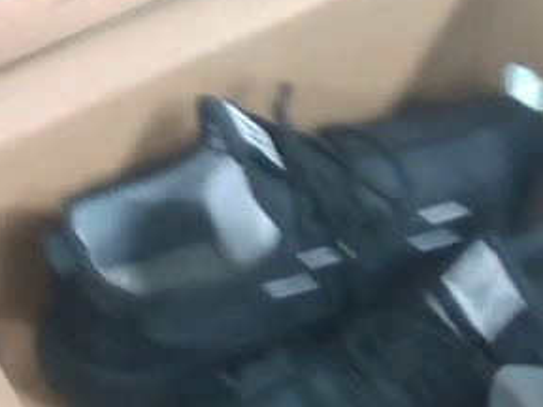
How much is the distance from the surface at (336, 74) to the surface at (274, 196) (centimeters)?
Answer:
~9.4 cm.
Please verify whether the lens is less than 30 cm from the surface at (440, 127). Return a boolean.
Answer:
False
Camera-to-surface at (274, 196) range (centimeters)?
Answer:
~50.0 cm.
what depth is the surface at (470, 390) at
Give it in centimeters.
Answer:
~45.5 cm.
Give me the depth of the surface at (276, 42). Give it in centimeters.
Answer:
~52.7 cm.
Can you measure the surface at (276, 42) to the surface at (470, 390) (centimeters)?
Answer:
~18.0 cm.
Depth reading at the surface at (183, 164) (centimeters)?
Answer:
~51.6 cm.
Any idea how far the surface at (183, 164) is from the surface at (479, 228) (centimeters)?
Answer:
~14.3 cm.
